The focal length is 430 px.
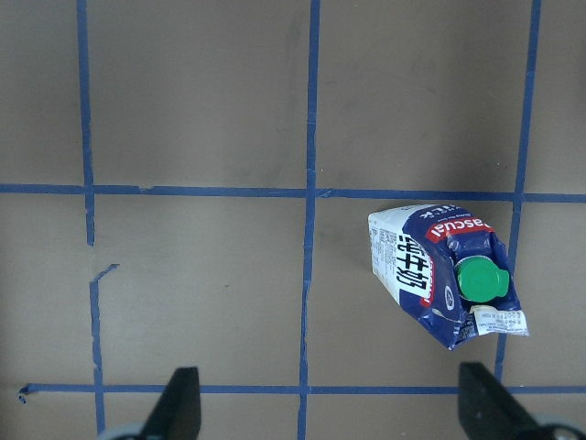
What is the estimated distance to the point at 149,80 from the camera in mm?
454

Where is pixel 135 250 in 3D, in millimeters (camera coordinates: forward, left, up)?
(483, 180, -35)

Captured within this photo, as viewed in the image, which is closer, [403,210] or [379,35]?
[403,210]

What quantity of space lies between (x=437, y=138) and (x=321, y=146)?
128 millimetres

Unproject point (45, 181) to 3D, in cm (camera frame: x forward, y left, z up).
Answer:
(46.8, 27.5, 4.2)

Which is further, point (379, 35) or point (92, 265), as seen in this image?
point (92, 265)

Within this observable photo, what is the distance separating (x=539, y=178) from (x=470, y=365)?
0.42 meters

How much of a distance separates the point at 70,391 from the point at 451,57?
58.3 cm

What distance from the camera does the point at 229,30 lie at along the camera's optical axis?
0.45 m

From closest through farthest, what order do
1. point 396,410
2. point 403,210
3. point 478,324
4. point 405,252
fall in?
point 478,324
point 405,252
point 403,210
point 396,410

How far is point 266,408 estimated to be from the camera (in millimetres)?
519

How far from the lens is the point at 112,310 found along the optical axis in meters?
0.49

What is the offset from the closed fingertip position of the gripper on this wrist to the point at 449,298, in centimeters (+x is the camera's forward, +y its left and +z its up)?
(15.3, -10.2, 0.0)

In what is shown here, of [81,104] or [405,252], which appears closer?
[405,252]

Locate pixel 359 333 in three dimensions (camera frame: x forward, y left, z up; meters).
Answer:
(0.507, -0.077, -0.135)

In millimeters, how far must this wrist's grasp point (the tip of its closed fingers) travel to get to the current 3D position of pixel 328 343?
360

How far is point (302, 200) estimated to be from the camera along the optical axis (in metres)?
0.48

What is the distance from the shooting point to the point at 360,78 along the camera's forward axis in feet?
1.51

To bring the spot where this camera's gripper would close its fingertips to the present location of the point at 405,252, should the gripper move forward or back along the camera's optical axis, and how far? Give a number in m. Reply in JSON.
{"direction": "forward", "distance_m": 0.216}

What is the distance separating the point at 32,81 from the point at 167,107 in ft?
0.47

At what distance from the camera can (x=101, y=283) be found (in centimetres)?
48.9

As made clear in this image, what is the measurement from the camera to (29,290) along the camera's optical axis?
19.20 inches

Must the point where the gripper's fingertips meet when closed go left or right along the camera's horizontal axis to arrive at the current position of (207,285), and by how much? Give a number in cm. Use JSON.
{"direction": "left", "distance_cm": 11.3}

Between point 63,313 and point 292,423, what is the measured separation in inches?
11.90

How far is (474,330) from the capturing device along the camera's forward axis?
0.979 ft

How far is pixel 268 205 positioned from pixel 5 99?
303 mm

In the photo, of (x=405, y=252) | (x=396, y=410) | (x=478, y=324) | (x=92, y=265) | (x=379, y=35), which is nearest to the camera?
(x=478, y=324)
